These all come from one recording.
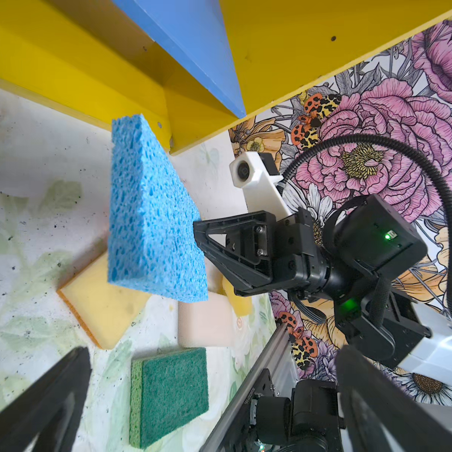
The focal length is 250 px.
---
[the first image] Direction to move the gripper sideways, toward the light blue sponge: left.
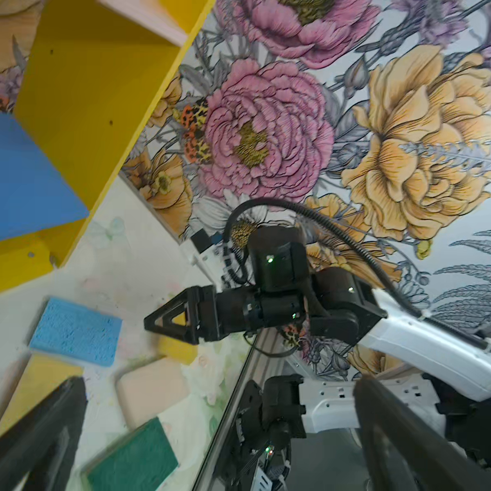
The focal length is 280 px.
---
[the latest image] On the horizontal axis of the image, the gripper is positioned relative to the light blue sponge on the right.
